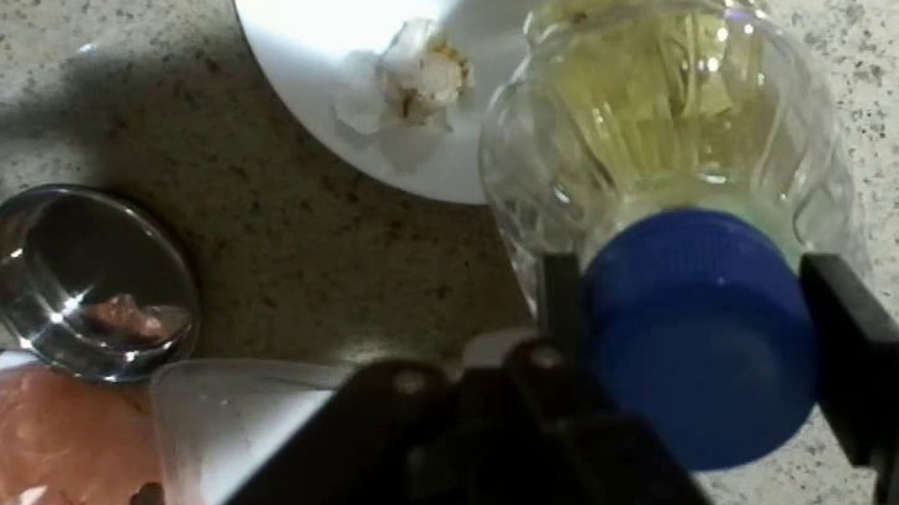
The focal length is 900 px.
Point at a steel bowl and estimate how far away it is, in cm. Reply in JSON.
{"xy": [90, 278], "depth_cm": 54.5}
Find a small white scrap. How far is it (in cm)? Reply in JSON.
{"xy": [423, 73], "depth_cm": 42.6}
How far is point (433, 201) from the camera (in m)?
0.493
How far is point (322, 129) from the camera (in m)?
0.465
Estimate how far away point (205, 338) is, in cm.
55.6
